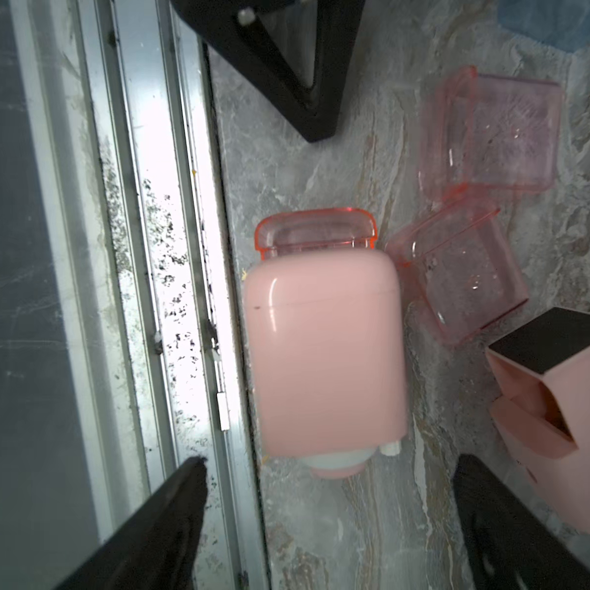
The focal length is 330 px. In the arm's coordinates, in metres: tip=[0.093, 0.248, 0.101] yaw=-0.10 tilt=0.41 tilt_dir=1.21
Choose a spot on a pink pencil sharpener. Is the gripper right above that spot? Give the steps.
Pink pencil sharpener: at (325, 357)
Going straight down, the gripper lands at: (328, 432)
Error right in the picture ≈ -0.002 m
Error up in the picture ≈ 0.026 m
Picture right, in the arm's axes = (cos(yaw), sin(yaw)) = (cos(-0.10), sin(-0.10)) = (0.995, -0.100)
Picture up, in the arm's axes = (-sin(yaw), cos(yaw)) = (0.100, 0.995)
Move = error right · picture right + error up · picture up = -0.002 · (0.995, -0.100) + 0.026 · (0.100, 0.995) = (0.001, 0.026) m
Target = tip + move = (0.093, 0.248) + (0.001, 0.026) = (0.094, 0.274) m
Distance to move = √(0.001² + 0.026²) = 0.026 m
Lined up (within 0.02 m)? 0.026 ≥ 0.02, so no
